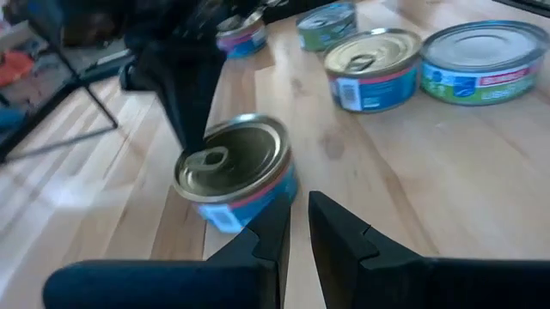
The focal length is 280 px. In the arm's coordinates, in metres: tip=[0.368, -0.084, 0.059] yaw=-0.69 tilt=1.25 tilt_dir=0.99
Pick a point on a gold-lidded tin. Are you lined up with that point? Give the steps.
Gold-lidded tin: pixel (371, 60)
Where the gripper would land if lowered vertically: (333, 287)
Offset right in the image ≈ 0.067 m
Offset up in the image ≈ 0.168 m
Image right, in the arm's axes = (cos(yaw), sin(yaw)) = (cos(-0.69), sin(-0.69)) = (0.771, -0.637)
Image up, in the arm's axes = (-sin(yaw), cos(yaw)) = (0.637, 0.771)
Move = offset right × image right + offset up × image up = 0.067 × (0.771, -0.637) + 0.168 × (0.637, 0.771) = (0.159, 0.087) m
Target = tip + move = (0.368, -0.084) + (0.159, 0.087) = (0.527, 0.003) m
Distance to move = √(0.159² + 0.087²) = 0.181 m
Lined up (within 0.02 m)? 0.181 ≥ 0.02, so no
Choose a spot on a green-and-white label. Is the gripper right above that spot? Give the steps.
Green-and-white label: pixel (462, 88)
Where the gripper would land if lowered vertically: (333, 287)
Offset right in the image ≈ 0.125 m
Offset up in the image ≈ 0.129 m
Image right, in the arm's axes = (cos(yaw), sin(yaw)) = (cos(-0.69), sin(-0.69)) = (0.771, -0.637)
Image up, in the arm's axes = (-sin(yaw), cos(yaw)) = (0.637, 0.771)
Move = offset right × image right + offset up × image up = 0.125 × (0.771, -0.637) + 0.129 × (0.637, 0.771) = (0.179, 0.020) m
Target = tip + move = (0.368, -0.084) + (0.179, 0.020) = (0.547, -0.064) m
Distance to move = √(0.179² + 0.020²) = 0.180 m
Lined up (within 0.02 m)? 0.180 ≥ 0.02, so no
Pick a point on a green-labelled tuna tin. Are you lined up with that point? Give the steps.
Green-labelled tuna tin: pixel (482, 55)
Where the gripper would land if lowered vertically: (333, 287)
Offset right in the image ≈ 0.147 m
Offset up in the image ≈ 0.147 m
Image right, in the arm's axes = (cos(yaw), sin(yaw)) = (cos(-0.69), sin(-0.69)) = (0.771, -0.637)
Image up, in the arm's axes = (-sin(yaw), cos(yaw)) = (0.637, 0.771)
Move = offset right × image right + offset up × image up = 0.147 × (0.771, -0.637) + 0.147 × (0.637, 0.771) = (0.207, 0.020) m
Target = tip + move = (0.368, -0.084) + (0.207, 0.020) = (0.575, -0.064) m
Distance to move = √(0.207² + 0.020²) = 0.208 m
Lined up (within 0.02 m)? 0.208 ≥ 0.02, so no
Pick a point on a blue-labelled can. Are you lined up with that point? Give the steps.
Blue-labelled can: pixel (241, 38)
Where the gripper would land if lowered vertically: (333, 287)
Offset right in the image ≈ -0.077 m
Offset up in the image ≈ 0.376 m
Image right, in the arm's axes = (cos(yaw), sin(yaw)) = (cos(-0.69), sin(-0.69)) = (0.771, -0.637)
Image up, in the arm's axes = (-sin(yaw), cos(yaw)) = (0.637, 0.771)
Move = offset right × image right + offset up × image up = -0.077 × (0.771, -0.637) + 0.376 × (0.637, 0.771) = (0.180, 0.339) m
Target = tip + move = (0.368, -0.084) + (0.180, 0.339) = (0.548, 0.255) m
Distance to move = √(0.180² + 0.339²) = 0.384 m
Lined up (within 0.02 m)? 0.384 ≥ 0.02, so no
